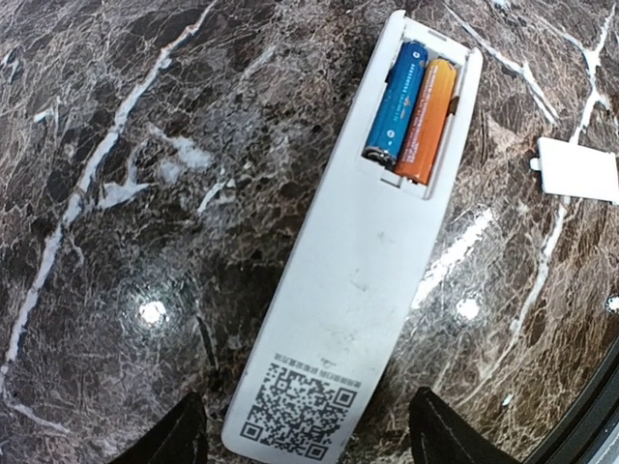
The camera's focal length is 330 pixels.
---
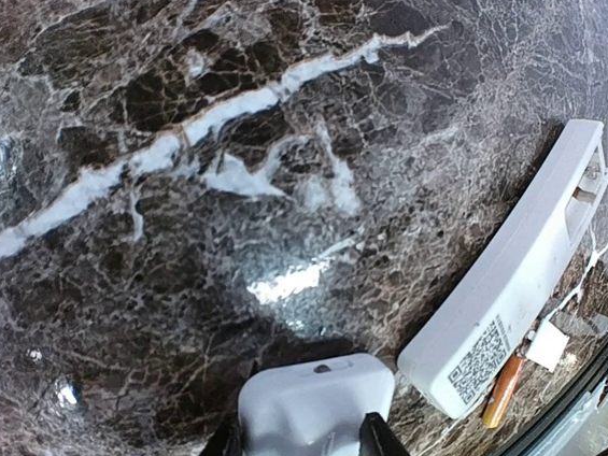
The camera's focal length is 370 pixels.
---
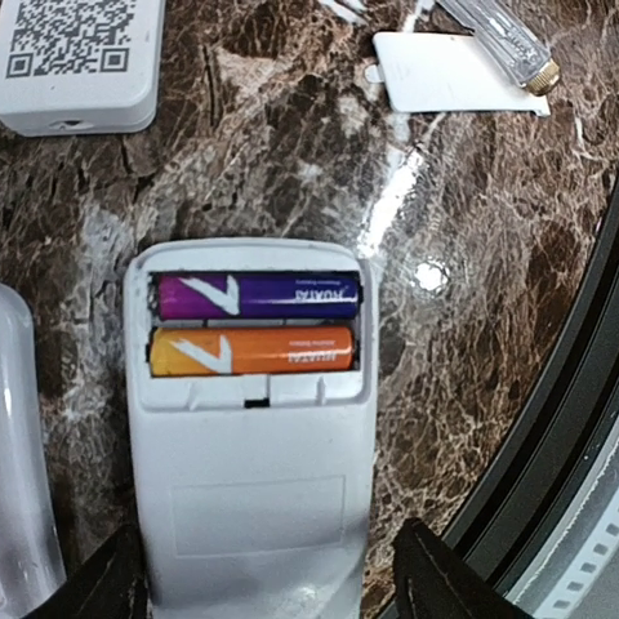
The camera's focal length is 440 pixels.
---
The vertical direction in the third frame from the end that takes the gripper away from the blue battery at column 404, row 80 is down.
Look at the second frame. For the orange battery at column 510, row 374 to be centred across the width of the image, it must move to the left.
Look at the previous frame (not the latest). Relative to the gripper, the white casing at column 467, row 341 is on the right.
